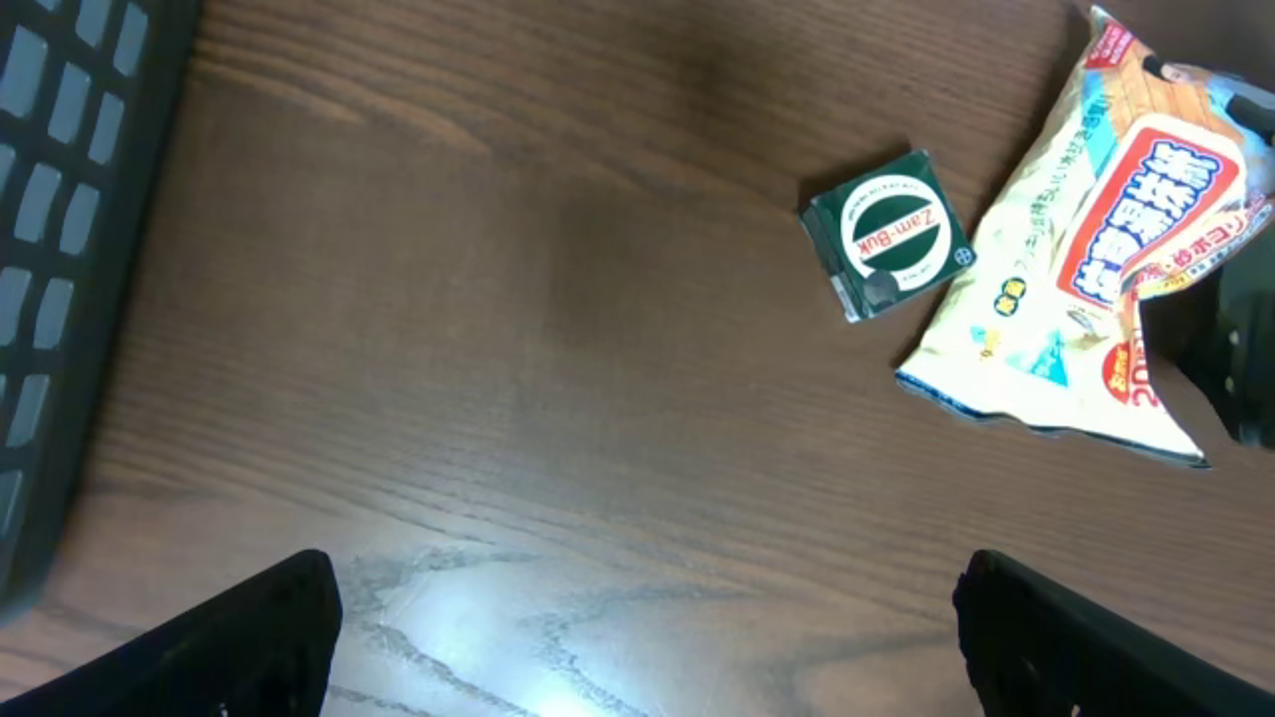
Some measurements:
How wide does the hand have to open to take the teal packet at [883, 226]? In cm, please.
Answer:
6.6
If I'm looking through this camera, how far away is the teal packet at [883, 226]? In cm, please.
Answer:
30.4
